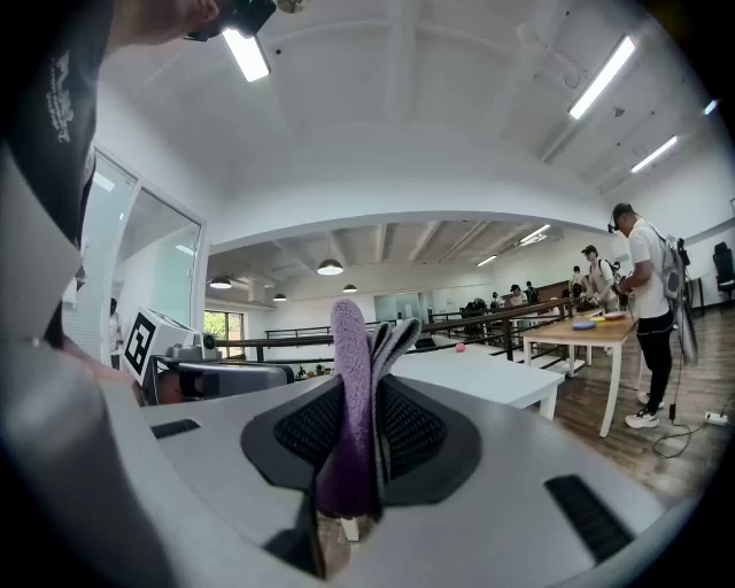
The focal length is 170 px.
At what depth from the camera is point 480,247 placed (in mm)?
6056

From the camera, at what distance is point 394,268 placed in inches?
270.54

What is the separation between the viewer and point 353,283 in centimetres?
678.9

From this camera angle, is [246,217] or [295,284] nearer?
[246,217]

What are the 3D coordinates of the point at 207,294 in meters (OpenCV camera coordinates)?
(-4.962, 0.102, 4.258)

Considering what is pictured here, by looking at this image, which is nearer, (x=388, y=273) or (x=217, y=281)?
(x=217, y=281)

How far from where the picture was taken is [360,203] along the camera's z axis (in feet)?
6.156

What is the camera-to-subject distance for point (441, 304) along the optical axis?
650.4 centimetres

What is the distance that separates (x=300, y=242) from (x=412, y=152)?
4.132m

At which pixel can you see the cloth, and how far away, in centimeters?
[350,402], 9.6 centimeters

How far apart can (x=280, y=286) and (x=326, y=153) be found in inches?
231.98

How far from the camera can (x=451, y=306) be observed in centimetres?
639.9

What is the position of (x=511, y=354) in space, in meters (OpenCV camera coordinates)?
(1.658, 0.725, 1.592)

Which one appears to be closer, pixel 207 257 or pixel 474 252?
pixel 207 257

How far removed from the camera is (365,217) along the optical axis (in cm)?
188.6

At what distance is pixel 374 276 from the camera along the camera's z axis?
22.405 feet

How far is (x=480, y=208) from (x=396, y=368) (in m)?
2.137

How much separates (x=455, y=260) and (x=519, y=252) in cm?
254.5
